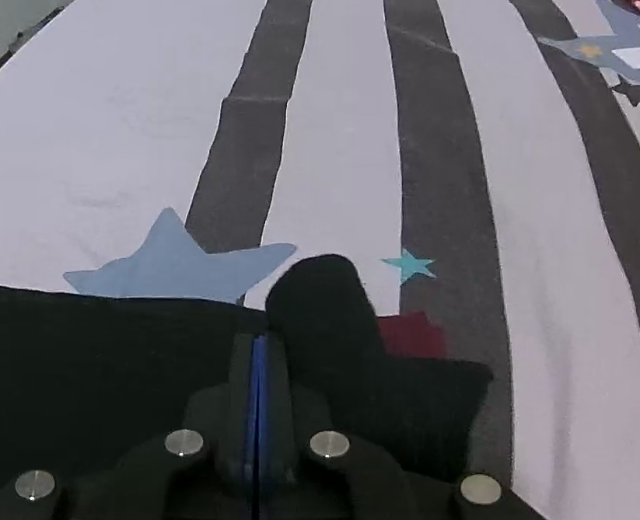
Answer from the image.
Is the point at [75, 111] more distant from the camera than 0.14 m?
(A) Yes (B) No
(A) Yes
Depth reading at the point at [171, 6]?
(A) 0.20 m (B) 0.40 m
(B) 0.40 m
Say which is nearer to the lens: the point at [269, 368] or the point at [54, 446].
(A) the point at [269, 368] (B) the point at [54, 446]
(A) the point at [269, 368]
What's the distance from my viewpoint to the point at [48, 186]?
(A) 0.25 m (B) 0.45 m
(A) 0.25 m
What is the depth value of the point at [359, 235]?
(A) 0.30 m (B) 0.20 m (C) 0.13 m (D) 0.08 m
(B) 0.20 m
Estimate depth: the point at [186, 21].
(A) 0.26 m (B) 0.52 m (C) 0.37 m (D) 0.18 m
(C) 0.37 m
